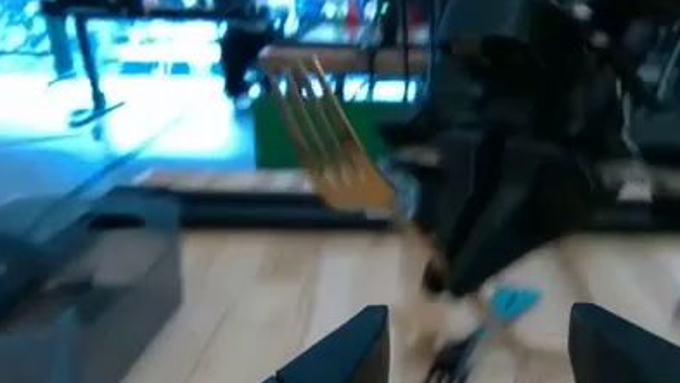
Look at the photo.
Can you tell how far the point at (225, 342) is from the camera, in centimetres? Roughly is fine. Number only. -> 43
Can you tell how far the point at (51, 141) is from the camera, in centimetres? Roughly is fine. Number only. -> 367
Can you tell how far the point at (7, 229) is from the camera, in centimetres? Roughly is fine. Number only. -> 50
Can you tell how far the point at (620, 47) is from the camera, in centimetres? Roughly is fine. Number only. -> 26
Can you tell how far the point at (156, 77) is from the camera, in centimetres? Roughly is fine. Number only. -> 382
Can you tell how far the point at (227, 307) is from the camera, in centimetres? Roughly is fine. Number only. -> 48
